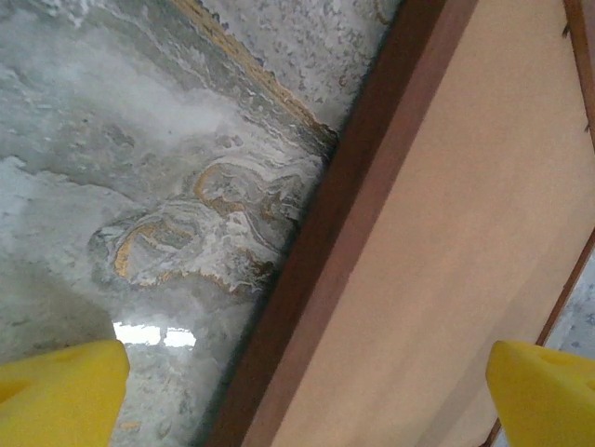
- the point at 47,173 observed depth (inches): 2.9
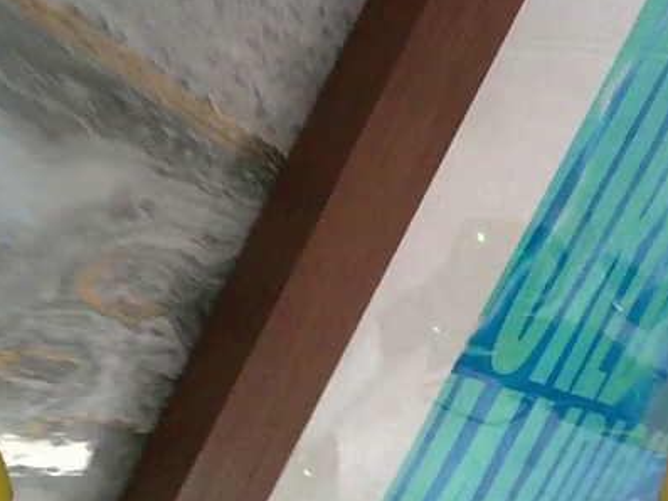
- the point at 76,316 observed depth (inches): 4.2
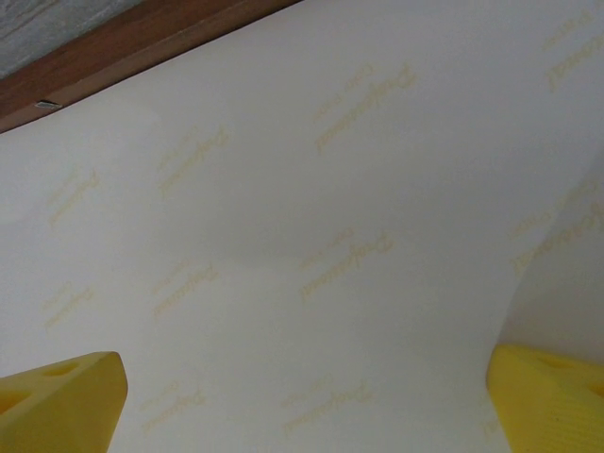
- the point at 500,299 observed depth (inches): 3.7
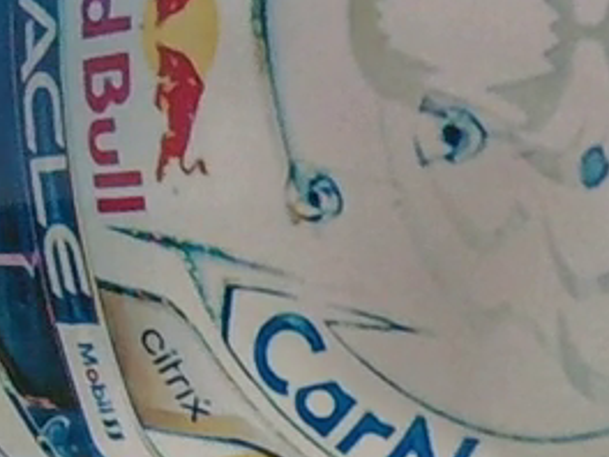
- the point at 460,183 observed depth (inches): 4.0
